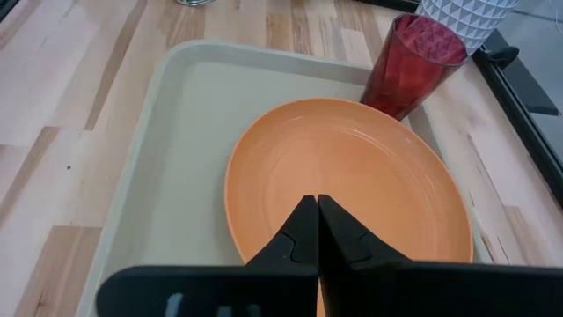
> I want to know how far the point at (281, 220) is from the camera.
The depth is 26.8 centimetres.
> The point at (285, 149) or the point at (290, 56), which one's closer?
The point at (285, 149).
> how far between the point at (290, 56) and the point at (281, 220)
Close to 22.5 centimetres.
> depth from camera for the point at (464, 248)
About 26.4 centimetres from the camera.
